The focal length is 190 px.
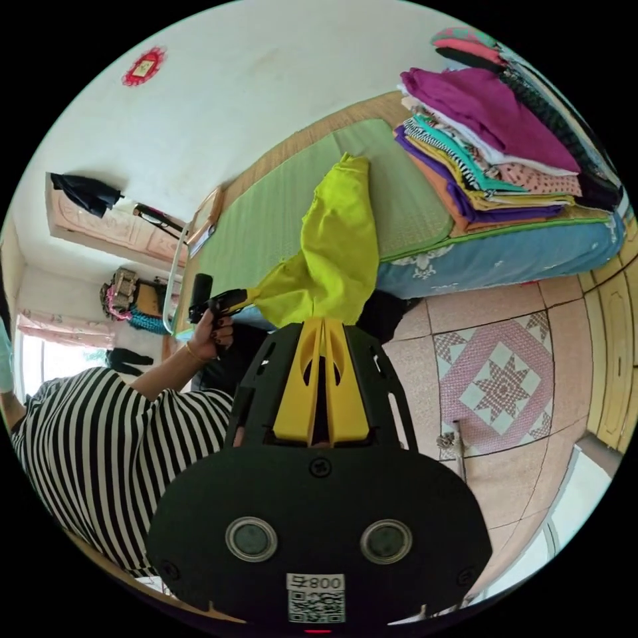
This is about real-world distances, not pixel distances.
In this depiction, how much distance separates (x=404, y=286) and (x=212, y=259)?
982 mm

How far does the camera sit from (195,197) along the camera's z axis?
107.4 cm

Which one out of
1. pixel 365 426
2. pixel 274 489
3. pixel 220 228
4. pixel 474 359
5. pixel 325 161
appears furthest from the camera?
pixel 220 228

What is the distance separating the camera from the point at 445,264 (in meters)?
0.37

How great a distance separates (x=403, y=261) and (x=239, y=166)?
1.31 meters

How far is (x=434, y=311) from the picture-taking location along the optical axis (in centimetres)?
81.1

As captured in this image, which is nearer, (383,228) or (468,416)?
(383,228)

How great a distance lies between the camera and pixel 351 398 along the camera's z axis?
7.1cm

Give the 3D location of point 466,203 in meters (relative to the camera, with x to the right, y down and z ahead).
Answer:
(0.296, -0.246, 0.259)

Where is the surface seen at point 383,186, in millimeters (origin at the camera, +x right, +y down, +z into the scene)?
(176, -391, 424)

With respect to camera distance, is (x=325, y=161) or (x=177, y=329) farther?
(x=177, y=329)

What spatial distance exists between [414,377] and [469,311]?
1.385ft

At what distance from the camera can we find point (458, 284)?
1.479ft

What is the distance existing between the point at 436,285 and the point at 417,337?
439 millimetres

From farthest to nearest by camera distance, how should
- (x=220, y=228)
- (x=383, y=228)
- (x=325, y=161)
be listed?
(x=220, y=228) → (x=325, y=161) → (x=383, y=228)

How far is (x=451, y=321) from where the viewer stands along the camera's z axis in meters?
0.77

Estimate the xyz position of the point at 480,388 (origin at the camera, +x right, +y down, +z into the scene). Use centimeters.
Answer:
(75.6, 30.1, 65.6)

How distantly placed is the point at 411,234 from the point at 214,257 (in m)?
0.96

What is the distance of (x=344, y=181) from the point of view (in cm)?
42.8

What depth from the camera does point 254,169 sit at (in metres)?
0.89

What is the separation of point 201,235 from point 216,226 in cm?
18.7

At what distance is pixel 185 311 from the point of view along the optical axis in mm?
1000

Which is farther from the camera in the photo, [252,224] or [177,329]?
[177,329]
